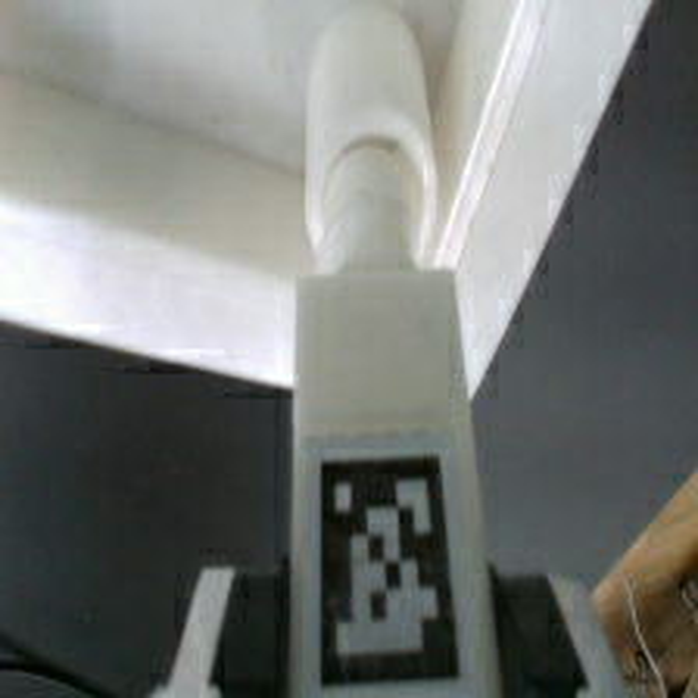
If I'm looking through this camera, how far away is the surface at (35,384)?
Around 18.9 centimetres.
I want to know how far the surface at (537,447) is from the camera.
Around 22.4 centimetres.
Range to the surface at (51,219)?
Around 11.9 centimetres.
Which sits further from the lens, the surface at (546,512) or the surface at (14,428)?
The surface at (546,512).
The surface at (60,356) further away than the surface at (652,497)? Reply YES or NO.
NO.
